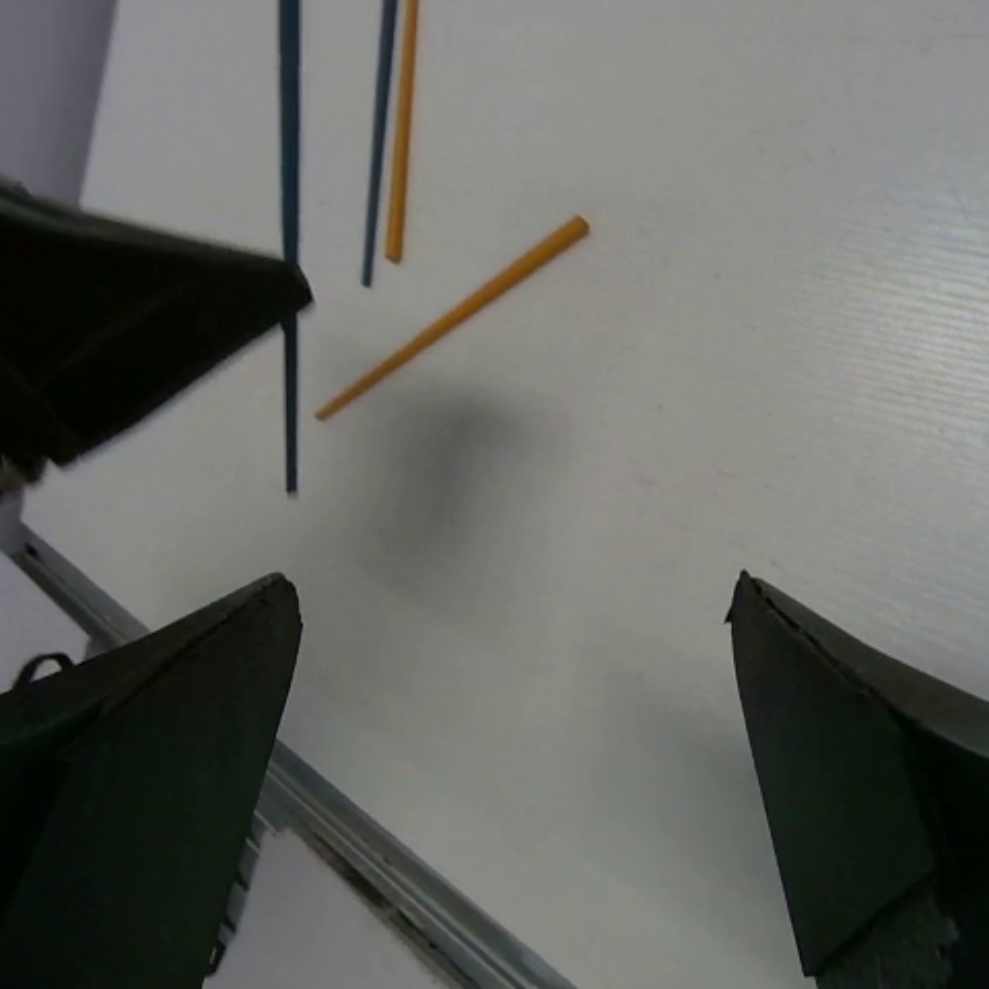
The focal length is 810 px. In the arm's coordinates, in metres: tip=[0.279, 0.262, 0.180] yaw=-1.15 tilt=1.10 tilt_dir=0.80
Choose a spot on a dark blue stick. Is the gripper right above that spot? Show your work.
Dark blue stick: at (371, 235)
Spot straight below the gripper: (811, 591)
Offset right in the picture ≈ -0.225 m
Offset up in the picture ≈ 0.182 m
Picture right, in the arm's axes = (cos(yaw), sin(yaw)) = (cos(-1.15), sin(-1.15)) = (0.408, -0.913)
Picture up, in the arm's axes = (-sin(yaw), cos(yaw)) = (0.913, 0.408)
Move = offset right × picture right + offset up × picture up = -0.225 × (0.408, -0.913) + 0.182 × (0.913, 0.408) = (0.074, 0.280) m
Target = tip + move = (0.279, 0.262) + (0.074, 0.280) = (0.353, 0.542) m
Length of the move = √(0.074² + 0.280²) = 0.290 m
Lined up (within 0.02 m)? 0.290 ≥ 0.02, so no
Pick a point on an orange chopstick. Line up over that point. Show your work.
Orange chopstick: at (573, 227)
Spot straight below the gripper: (811, 591)
Offset right in the picture ≈ -0.096 m
Offset up in the picture ≈ 0.153 m
Picture right, in the arm's axes = (cos(yaw), sin(yaw)) = (cos(-1.15), sin(-1.15)) = (0.408, -0.913)
Picture up, in the arm's axes = (-sin(yaw), cos(yaw)) = (0.913, 0.408)
Move = offset right × picture right + offset up × picture up = -0.096 × (0.408, -0.913) + 0.153 × (0.913, 0.408) = (0.101, 0.150) m
Target = tip + move = (0.279, 0.262) + (0.101, 0.150) = (0.380, 0.412) m
Length of the move = √(0.101² + 0.150²) = 0.181 m
Lined up before moving (within 0.02 m)? 0.181 ≥ 0.02, so no
